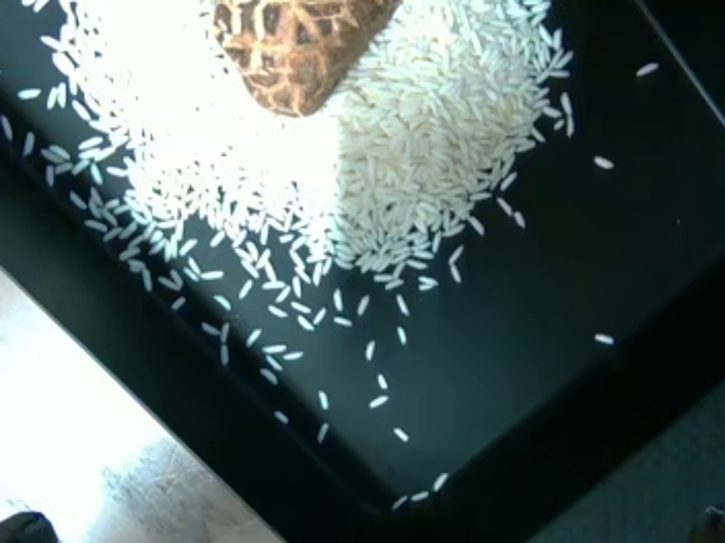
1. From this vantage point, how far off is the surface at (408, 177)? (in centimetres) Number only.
20.2
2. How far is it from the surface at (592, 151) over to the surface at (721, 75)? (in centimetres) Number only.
4.1
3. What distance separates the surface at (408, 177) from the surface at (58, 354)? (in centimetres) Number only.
12.3
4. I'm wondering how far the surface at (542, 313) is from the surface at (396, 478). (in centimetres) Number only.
7.2
